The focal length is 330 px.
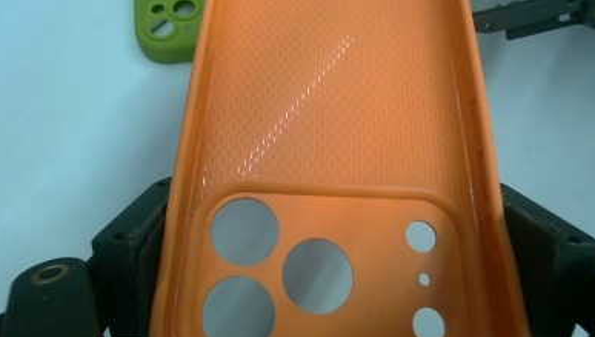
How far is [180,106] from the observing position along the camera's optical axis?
183 millimetres

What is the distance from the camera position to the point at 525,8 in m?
0.133

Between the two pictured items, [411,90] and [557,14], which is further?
[557,14]

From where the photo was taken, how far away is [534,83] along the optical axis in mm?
206

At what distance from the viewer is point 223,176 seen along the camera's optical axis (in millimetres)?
80

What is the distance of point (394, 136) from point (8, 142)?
19.4 centimetres

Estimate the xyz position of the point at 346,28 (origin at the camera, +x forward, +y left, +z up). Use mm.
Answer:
(94, -14, 39)

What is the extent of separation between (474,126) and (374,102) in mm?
24

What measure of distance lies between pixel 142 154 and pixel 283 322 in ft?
0.445

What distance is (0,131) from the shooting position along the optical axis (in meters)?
0.172

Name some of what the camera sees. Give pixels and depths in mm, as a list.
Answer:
- orange phone case (331, 133): 83 mm

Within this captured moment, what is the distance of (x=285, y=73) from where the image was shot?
0.089 m

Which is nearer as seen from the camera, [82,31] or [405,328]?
[405,328]

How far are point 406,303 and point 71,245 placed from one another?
0.157m

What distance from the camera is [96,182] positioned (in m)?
0.167

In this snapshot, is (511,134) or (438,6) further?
(511,134)

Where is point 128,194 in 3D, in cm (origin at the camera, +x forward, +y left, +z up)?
(16.6, 8.5, -1.3)

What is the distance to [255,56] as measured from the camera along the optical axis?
3.57 inches
